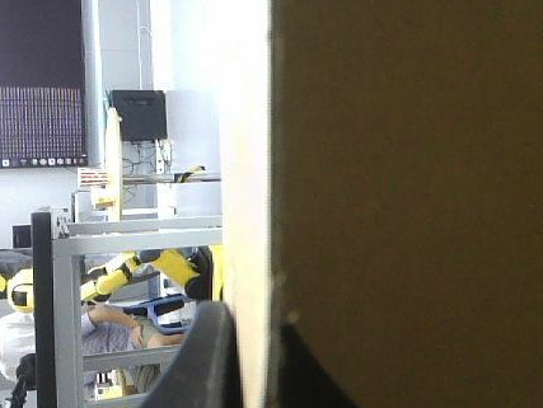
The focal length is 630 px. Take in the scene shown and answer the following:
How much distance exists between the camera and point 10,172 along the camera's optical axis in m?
5.571

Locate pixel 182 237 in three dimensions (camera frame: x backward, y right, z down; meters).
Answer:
(-1.713, -0.244, 0.091)

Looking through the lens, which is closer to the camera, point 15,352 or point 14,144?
point 15,352

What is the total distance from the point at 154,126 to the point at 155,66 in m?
0.581

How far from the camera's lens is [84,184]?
342.5 cm

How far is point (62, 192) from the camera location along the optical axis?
5.709 meters

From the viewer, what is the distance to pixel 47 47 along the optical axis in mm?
5528

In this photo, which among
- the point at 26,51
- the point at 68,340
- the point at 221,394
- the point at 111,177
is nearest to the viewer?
the point at 221,394

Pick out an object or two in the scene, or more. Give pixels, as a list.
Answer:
- board (443, 200)

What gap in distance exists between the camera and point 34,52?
18.051 feet

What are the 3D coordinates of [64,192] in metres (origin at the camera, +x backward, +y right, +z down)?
(-5.710, -1.909, -0.105)

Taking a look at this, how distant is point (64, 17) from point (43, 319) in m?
4.572

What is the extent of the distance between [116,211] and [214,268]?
64.2 cm

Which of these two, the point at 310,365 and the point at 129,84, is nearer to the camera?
the point at 310,365

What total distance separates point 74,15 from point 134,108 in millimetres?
991

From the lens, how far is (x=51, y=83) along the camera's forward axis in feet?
18.269

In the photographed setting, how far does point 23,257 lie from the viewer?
136.97 inches

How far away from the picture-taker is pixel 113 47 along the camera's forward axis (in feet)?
18.672
